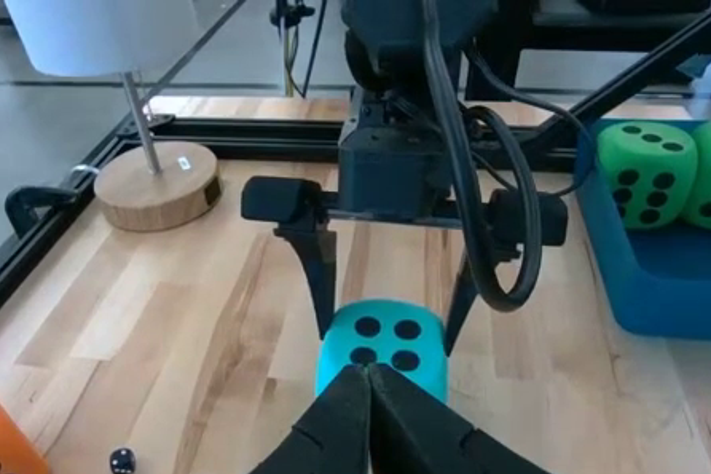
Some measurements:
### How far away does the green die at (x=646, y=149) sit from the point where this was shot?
46.4 cm

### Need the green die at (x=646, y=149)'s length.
10.2 cm

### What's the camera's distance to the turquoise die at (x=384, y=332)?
33.0 cm

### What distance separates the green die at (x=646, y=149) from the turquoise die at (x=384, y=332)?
32.7 cm

